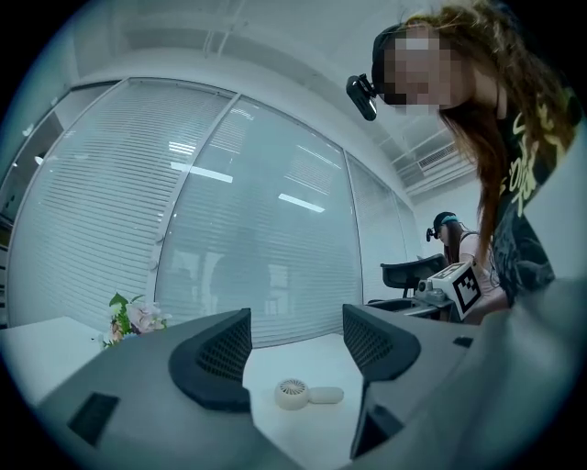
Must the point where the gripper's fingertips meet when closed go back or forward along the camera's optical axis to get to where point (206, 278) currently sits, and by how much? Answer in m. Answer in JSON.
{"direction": "forward", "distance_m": 0.326}

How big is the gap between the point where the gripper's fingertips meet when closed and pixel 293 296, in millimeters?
524

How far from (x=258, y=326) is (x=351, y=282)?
1.920ft

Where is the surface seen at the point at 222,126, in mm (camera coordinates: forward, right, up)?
(616, -414, 627)

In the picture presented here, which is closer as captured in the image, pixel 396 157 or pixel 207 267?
pixel 207 267

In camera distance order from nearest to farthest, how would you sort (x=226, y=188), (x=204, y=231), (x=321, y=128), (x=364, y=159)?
(x=204, y=231)
(x=226, y=188)
(x=321, y=128)
(x=364, y=159)

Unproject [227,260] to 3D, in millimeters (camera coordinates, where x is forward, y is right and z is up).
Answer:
(491, -254, -94)

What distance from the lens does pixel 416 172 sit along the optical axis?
2045 millimetres

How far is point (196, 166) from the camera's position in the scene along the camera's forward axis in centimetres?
50.2

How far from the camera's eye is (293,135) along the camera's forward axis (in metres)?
0.896

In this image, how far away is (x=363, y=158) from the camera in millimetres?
1445

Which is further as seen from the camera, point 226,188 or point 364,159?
point 364,159

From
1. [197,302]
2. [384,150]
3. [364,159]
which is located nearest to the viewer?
[197,302]

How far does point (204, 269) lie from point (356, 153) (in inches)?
68.13

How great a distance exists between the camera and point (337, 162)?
1071mm

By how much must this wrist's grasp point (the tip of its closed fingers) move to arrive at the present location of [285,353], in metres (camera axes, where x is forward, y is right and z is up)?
(0.298, -0.041, -0.372)

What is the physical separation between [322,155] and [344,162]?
281 millimetres

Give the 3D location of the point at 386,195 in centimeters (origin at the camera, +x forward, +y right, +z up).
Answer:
(152.4, 115.7, 51.3)

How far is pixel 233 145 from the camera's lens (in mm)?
624

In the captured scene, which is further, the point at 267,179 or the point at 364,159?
the point at 364,159

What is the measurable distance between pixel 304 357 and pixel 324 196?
32.84 inches

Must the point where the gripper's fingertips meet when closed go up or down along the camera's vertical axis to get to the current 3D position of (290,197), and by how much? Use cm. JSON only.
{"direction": "up", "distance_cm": 25.5}

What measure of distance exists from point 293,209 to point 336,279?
0.447 m

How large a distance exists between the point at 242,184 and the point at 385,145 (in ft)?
8.780

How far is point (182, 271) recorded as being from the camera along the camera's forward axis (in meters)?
0.396

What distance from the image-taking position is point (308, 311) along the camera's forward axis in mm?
600

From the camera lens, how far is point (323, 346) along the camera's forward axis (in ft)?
1.537
